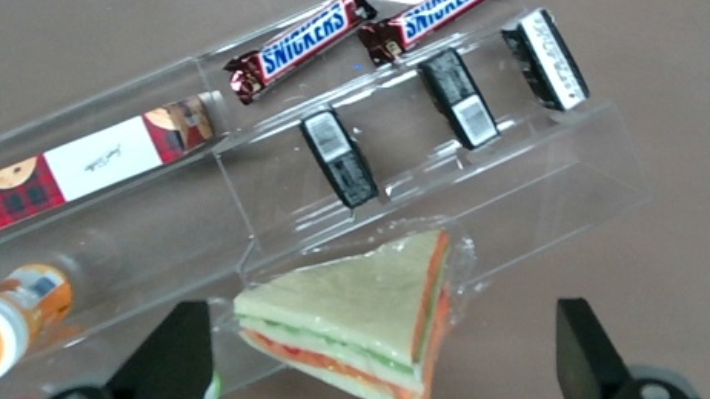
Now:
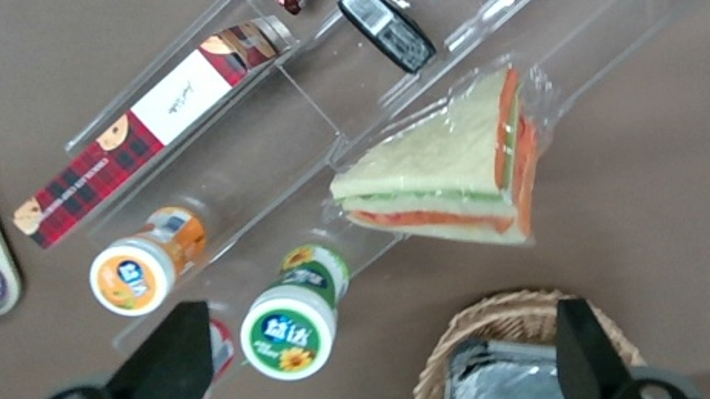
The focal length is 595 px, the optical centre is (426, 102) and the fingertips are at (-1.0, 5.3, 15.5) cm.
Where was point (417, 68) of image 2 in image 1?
[355, 204]
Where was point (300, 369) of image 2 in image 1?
out of view
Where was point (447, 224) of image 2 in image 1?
[347, 377]
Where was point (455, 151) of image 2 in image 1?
[377, 307]
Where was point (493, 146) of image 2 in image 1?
[415, 315]
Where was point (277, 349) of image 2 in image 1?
out of view
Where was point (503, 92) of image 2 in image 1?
[433, 258]
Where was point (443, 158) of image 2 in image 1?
[364, 312]
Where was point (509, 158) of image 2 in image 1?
[426, 330]
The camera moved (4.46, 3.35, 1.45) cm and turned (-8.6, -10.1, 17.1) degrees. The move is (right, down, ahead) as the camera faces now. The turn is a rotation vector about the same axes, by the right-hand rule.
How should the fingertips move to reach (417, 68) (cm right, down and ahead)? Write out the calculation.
Same point in image 1: (355, 204)
Lens distortion: small
Corrected for the turn = (355, 204) rotated by (8.6, 10.1, -17.1) degrees = (479, 115)
Parallax in x = 479 - 417 = 62 px
Pixels from centre = 479 - 426 = 53 px
Depth = (focal length × move right - pixels from centre × move ahead) / parallax = (595 × 4.46 - 53 × 1.45) / 62 = (2653.7 - 76.85) / 62 = 2576.85 / 62 = 41.6 cm
Right of the camera = (x - centre x) × depth / focal length = (417 - 426) × 41.6 / 595 = -0.6 cm
Down from the camera = (y - centre y) × depth / focal length = (68 - 102) × 41.6 / 595 = -2.4 cm
From the fingertips = (right, down, depth) - fingertips = (-0.6, -2.4, 41.6) - (-1.0, 5.3, 15.5) = (0.4, -7.7, 26.1) cm
Would the fingertips close on that exact spot? no
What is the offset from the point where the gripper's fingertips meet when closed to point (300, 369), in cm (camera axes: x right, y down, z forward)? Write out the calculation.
Same point in image 1: out of view, so can't triangulate
Depth by eye ≈ 35.8 cm
Right of the camera ≈ -7.6 cm
Down from the camera ≈ 16.3 cm
From the fingertips = (right, down, depth) - fingertips = (-7.6, 16.3, 35.8) - (-1.0, 5.3, 15.5) = (-6.6, 11.0, 20.3) cm
Would the fingertips close on that exact spot? no
